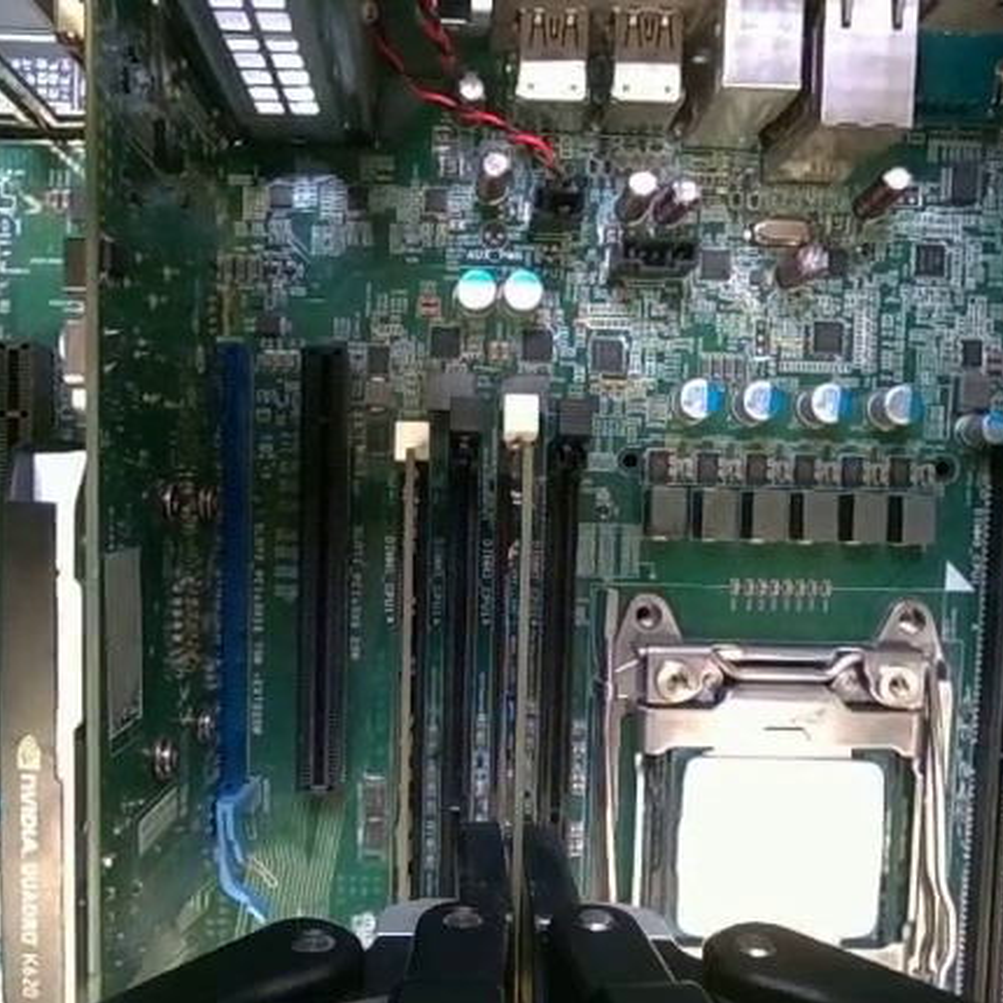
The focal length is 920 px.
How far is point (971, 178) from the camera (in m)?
0.19
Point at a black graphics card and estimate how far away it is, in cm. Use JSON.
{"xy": [47, 747], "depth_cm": 12.3}
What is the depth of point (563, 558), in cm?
18.9
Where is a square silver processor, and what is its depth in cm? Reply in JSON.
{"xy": [780, 840], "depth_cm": 18.9}
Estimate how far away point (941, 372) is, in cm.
19.1
